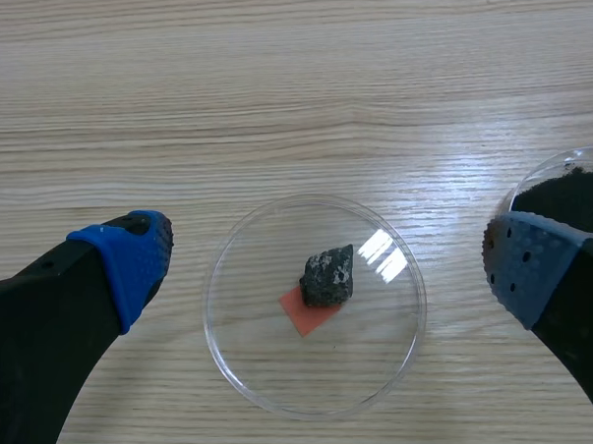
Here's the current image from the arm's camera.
Input: Based on this photo, what's the distance between pixel (53, 420) and pixel (59, 156)?
a. 29 inches
b. 63 inches
c. 6 inches
d. 14 inches
Output: c
Input: Which is closer to the camera if you compare pixel (214, 111) and pixel (468, 349)?
a. pixel (214, 111)
b. pixel (468, 349)
Output: b
Input: Tell me how far into the scene pixel (35, 348) sits, measured from the camera.
a. 3 inches
b. 7 inches
c. 11 inches
d. 4 inches
Output: a
